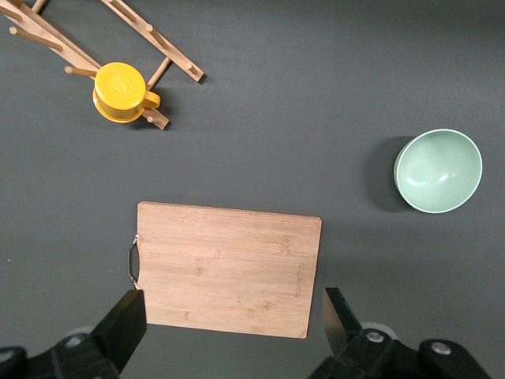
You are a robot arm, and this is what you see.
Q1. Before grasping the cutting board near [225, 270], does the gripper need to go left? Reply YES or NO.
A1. YES

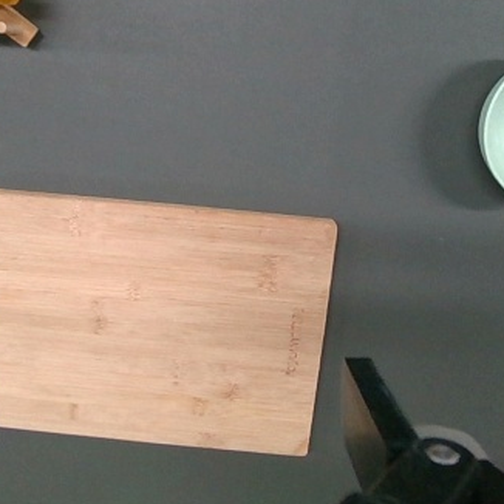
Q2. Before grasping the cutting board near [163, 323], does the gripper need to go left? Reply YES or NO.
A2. YES

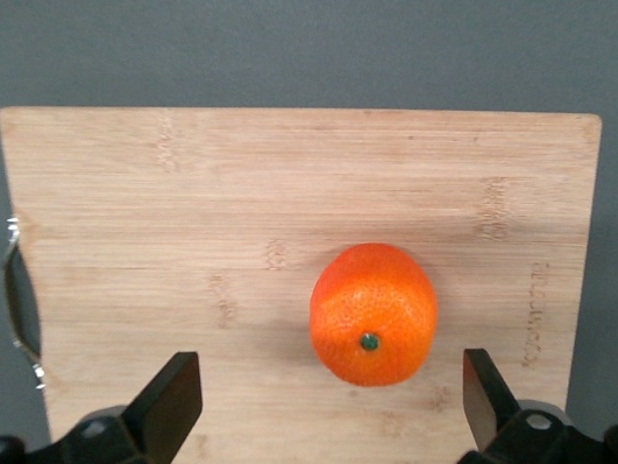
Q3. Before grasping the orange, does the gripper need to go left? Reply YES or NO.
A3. NO

